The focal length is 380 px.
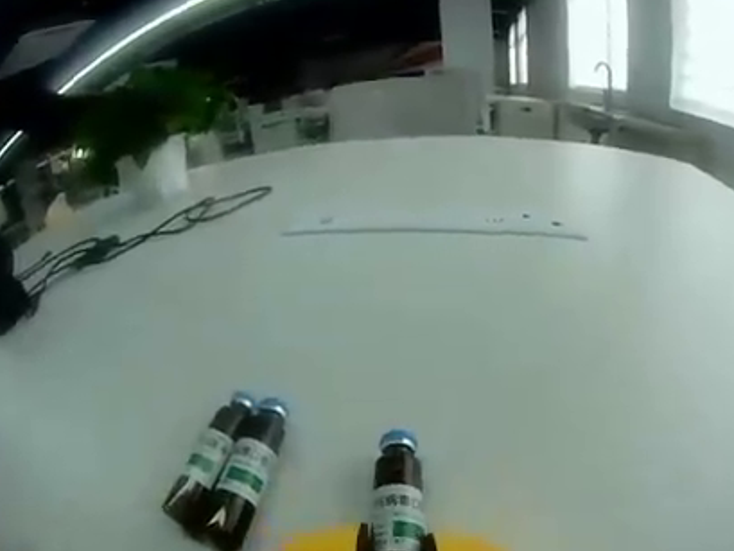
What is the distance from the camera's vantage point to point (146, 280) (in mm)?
353

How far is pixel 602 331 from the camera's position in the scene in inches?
7.50

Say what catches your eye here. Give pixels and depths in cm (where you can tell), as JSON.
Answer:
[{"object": "green plant", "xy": [139, 122], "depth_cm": 59.4}, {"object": "white table", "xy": [585, 354], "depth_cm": 17.6}, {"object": "dark medicine bottle", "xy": [392, 507], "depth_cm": 10.2}, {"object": "clear strip", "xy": [436, 228]}]

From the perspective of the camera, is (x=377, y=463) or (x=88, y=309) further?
(x=88, y=309)

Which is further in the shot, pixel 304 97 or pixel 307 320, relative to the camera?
pixel 304 97

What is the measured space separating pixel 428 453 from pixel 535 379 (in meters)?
0.07

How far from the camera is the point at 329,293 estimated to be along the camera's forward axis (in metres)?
0.27

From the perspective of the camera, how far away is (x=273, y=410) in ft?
0.51

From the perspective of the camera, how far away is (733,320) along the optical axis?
0.583ft

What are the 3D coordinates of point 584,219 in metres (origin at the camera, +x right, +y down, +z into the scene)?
(0.218, -0.066, 0.342)

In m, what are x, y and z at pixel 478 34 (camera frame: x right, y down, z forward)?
(1.170, -2.906, 3.693)

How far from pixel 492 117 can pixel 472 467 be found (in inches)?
108.74

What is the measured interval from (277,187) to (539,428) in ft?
1.75

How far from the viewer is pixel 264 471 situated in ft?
0.42

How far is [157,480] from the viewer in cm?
14.2

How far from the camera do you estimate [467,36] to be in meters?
3.73

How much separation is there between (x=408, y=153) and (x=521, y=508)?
26.09 inches
